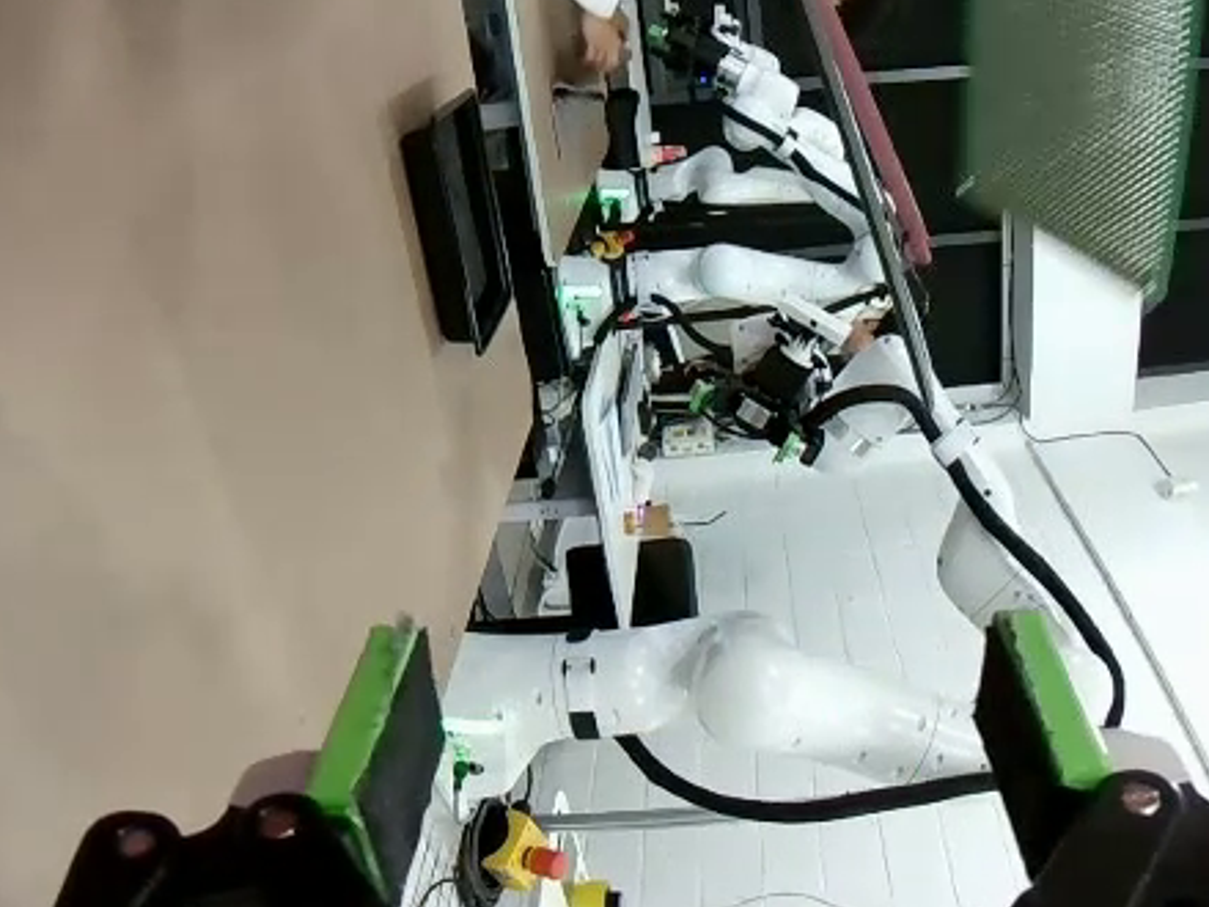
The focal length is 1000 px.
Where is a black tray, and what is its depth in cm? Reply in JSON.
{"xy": [446, 160], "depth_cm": 71.8}
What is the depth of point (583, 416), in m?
2.00
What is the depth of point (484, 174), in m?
0.80
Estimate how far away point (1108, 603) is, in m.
3.82
